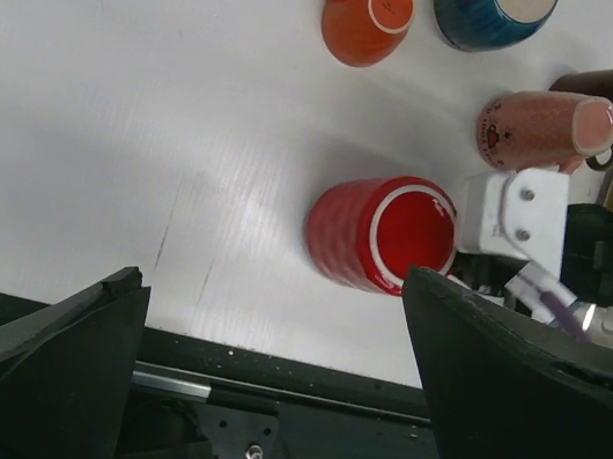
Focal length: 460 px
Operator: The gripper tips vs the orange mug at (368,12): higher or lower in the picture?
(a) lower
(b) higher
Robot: (a) lower
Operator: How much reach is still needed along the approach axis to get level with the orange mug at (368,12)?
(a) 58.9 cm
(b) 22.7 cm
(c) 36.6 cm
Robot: (b) 22.7 cm
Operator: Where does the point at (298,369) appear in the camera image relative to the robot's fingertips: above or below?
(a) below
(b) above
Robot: (a) below
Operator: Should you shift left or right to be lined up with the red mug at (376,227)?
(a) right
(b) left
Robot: (a) right
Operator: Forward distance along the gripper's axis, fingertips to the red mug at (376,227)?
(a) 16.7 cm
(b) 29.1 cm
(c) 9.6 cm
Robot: (c) 9.6 cm
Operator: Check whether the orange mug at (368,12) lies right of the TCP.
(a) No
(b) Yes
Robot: (b) Yes
